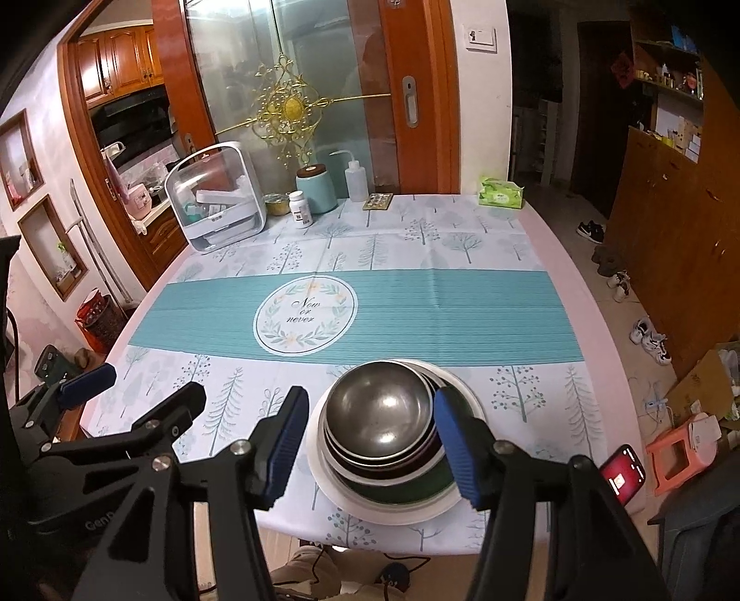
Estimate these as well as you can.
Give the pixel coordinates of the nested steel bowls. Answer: (379, 407)
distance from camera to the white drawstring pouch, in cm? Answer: No white drawstring pouch in view, so I can't say.
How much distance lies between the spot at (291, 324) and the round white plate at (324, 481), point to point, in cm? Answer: The estimated distance from the round white plate at (324, 481) to the spot at (291, 324) is 28.6 centimetres.
